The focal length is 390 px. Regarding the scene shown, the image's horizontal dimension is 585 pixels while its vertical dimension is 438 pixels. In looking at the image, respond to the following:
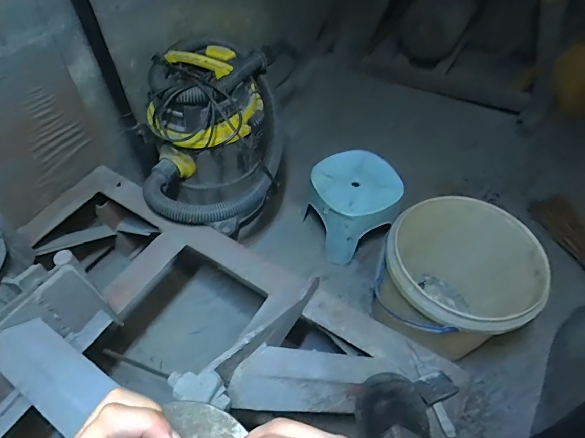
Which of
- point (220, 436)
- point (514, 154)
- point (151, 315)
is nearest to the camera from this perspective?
point (220, 436)

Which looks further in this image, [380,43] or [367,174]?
[380,43]

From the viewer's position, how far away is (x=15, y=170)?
2.384ft

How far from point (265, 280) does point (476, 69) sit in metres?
1.074

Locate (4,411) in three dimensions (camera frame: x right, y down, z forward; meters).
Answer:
(-0.447, 0.299, 0.579)

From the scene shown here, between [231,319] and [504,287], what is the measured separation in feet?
2.046

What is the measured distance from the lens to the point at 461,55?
136.9 cm

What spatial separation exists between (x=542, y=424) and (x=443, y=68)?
3.565 ft

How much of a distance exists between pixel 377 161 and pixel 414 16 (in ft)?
2.198

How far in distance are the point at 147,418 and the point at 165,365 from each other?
0.762 metres

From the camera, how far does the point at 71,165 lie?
0.832 m

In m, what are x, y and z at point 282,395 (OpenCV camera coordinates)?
(-0.015, 0.239, 0.532)

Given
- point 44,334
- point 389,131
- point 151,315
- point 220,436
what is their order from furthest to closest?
point 389,131 > point 151,315 > point 44,334 > point 220,436

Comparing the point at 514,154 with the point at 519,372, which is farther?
the point at 514,154

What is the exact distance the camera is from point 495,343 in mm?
909

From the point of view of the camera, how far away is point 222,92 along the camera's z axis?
0.798 meters

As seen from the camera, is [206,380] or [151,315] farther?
[151,315]

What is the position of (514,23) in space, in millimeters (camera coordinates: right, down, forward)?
(636, -564, 1191)

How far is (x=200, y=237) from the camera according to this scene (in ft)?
2.558

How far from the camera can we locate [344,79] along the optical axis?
1546 millimetres

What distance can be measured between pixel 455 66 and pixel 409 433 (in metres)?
1.236

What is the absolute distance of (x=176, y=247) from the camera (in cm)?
77.2

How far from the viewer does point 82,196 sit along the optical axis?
0.835m
